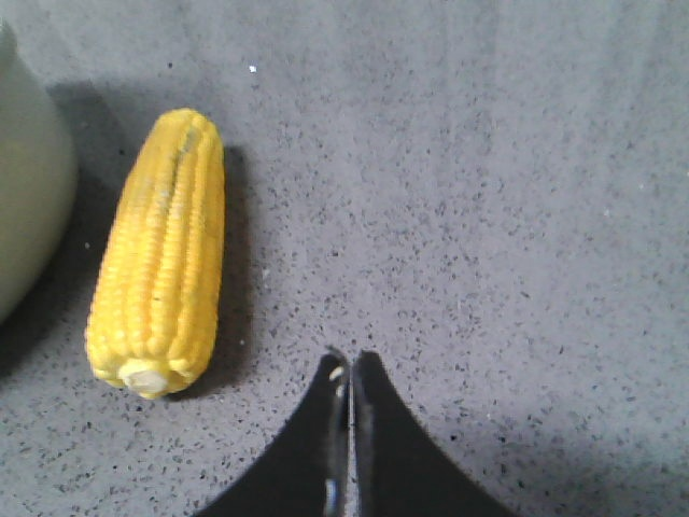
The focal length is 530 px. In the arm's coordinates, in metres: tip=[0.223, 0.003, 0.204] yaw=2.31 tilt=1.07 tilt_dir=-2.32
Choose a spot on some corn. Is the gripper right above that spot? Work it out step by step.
Corn: pixel (160, 252)
Spot straight below the gripper: (395, 504)
Error right in the image: about -0.082 m
Error up in the image: about 0.087 m
Image right, in the arm's axes = (cos(yaw), sin(yaw)) = (cos(2.31), sin(2.31)) = (-0.674, 0.739)
Image up, in the arm's axes = (-sin(yaw), cos(yaw)) = (-0.739, -0.674)
Move = error right * image right + error up * image up = -0.082 * (-0.674, 0.739) + 0.087 * (-0.739, -0.674) = (-0.009, -0.119) m
Target = tip + move = (0.223, 0.003) + (-0.009, -0.119) = (0.214, -0.116) m
Length of the move = sqrt((-0.009)^2 + (-0.119)^2) = 0.119 m
Lined up (within 0.02 m)? 0.119 >= 0.02, so no
